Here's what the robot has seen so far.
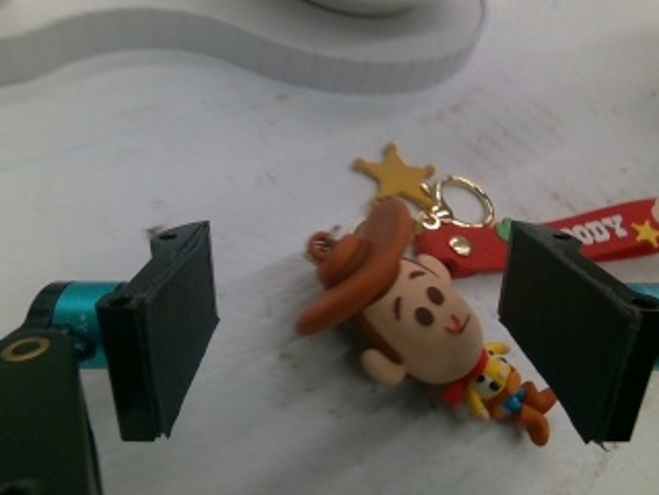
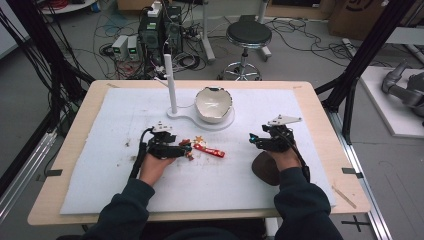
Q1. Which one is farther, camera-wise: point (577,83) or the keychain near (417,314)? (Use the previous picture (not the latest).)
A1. Point (577,83)

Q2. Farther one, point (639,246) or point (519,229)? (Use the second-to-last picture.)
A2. Point (639,246)

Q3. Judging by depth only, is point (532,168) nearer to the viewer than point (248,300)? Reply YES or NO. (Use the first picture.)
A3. NO

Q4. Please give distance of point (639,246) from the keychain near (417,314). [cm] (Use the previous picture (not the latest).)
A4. 9.7 cm

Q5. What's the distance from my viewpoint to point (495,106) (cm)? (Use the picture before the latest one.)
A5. 20.7 cm

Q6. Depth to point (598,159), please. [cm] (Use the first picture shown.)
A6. 20.5 cm

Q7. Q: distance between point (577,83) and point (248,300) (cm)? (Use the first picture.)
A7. 21.9 cm

